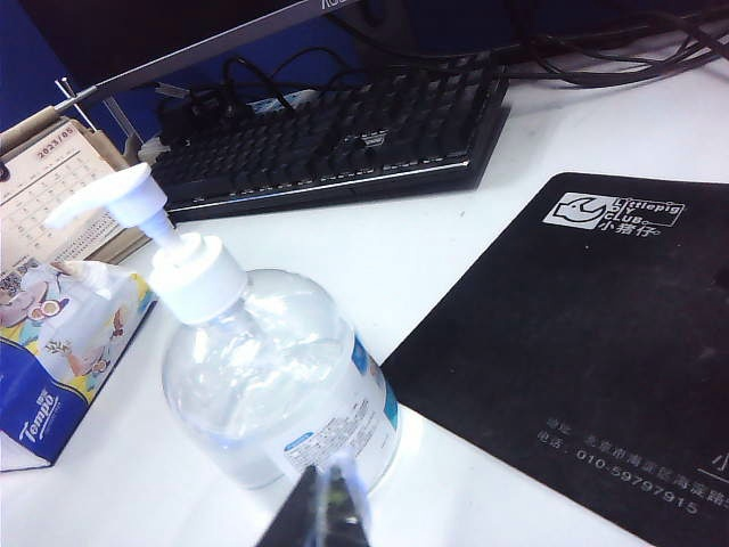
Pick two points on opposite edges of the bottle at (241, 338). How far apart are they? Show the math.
Actual span ~ 13.4 cm
Endpoints: (126, 168), (325, 462)
Span in the image = sqrt((325 - 126)**2 + (462 - 168)**2) = 355 px
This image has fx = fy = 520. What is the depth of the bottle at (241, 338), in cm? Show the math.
Distance from the camera = focal length * actual span / span in the image = 520 * 13.4 / 355 = 19.6 cm
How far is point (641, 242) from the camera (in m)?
0.289
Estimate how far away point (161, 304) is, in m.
0.442
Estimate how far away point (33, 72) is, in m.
0.737
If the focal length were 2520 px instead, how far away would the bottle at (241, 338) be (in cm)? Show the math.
Distance from the camera = focal length * actual span / span in the image = 2520 * 13.4 / 355 = 95.1 cm
